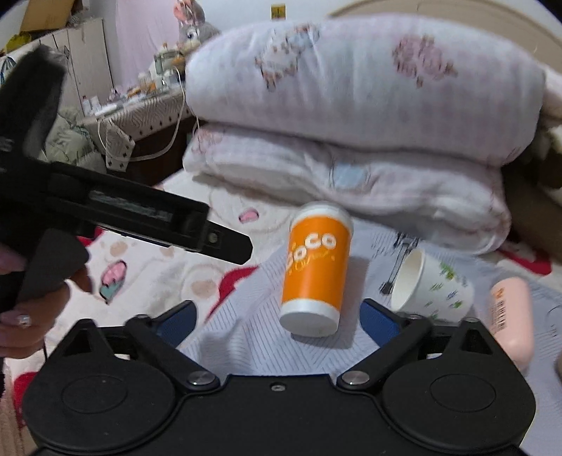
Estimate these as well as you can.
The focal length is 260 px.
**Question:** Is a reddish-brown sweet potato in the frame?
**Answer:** no

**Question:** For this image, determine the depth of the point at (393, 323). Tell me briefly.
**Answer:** In this image, the depth of the point at (393, 323) is roughly 97 millimetres.

